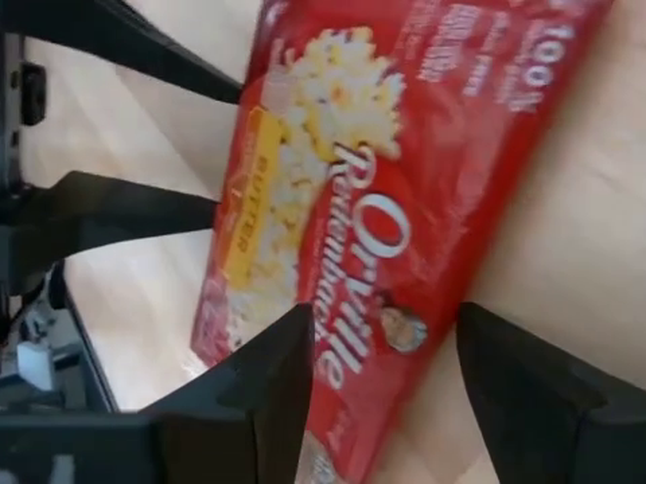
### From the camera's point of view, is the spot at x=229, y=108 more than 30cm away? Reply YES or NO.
NO

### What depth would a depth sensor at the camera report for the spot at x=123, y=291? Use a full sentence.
Looking through the camera, the spot at x=123, y=291 is about 27.1cm away.

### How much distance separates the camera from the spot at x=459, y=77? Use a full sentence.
From where the picture was taken, the spot at x=459, y=77 is about 9.0cm away.

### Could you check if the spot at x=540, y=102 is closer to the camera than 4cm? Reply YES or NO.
NO

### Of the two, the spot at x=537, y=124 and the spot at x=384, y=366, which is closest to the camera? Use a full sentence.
Out of the spot at x=537, y=124 and the spot at x=384, y=366, closest to the camera is the spot at x=537, y=124.

